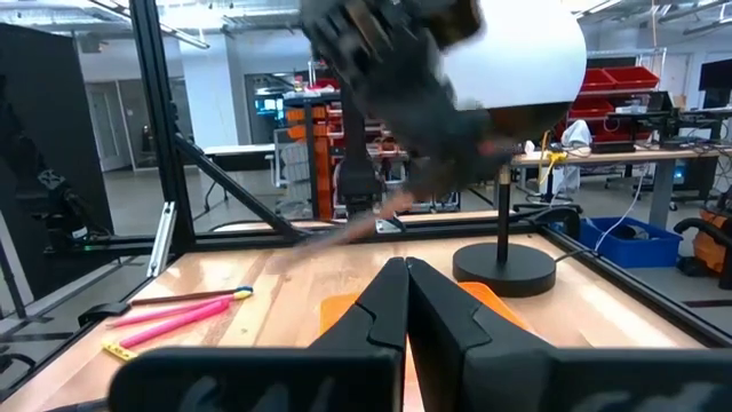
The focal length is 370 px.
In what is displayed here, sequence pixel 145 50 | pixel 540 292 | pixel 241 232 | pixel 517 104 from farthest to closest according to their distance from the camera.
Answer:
1. pixel 241 232
2. pixel 145 50
3. pixel 540 292
4. pixel 517 104

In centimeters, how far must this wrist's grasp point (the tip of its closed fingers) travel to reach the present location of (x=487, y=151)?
14.9

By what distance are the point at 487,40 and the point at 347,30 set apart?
0.294 meters

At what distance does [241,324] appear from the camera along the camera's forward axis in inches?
18.96

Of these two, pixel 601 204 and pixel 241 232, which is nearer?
pixel 241 232

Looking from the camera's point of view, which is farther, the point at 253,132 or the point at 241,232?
the point at 253,132

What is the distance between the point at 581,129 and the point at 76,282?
3616 millimetres

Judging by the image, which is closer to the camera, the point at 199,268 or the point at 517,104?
the point at 517,104

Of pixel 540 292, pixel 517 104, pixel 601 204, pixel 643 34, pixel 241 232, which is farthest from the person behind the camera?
pixel 643 34

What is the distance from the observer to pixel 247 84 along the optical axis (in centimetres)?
463.2

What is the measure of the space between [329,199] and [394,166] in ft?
1.757

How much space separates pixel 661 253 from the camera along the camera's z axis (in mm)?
2228

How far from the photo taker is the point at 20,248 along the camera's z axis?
2005 millimetres

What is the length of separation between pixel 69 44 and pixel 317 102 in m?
1.661

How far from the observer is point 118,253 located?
29.29 inches

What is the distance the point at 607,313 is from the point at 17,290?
8.847ft

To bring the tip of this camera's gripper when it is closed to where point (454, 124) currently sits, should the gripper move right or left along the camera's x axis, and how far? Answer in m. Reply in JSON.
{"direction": "right", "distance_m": 0.042}

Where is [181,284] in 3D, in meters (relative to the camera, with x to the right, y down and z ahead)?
(-0.306, 0.126, 0.603)

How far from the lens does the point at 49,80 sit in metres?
2.235

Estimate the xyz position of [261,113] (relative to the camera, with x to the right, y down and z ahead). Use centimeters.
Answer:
(-135.8, -116.3, 466.6)

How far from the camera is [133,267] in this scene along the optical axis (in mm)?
2669

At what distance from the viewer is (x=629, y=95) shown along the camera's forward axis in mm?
3257

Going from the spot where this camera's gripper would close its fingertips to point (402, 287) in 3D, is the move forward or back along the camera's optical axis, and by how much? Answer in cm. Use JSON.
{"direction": "back", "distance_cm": 2.5}

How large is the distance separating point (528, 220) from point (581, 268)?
0.179 meters

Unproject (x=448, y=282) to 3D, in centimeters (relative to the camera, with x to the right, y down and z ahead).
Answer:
(1.9, 1.8, 8.8)

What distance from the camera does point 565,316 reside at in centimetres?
45.9

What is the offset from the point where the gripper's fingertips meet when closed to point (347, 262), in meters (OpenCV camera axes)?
(-0.051, 0.080, 0.553)
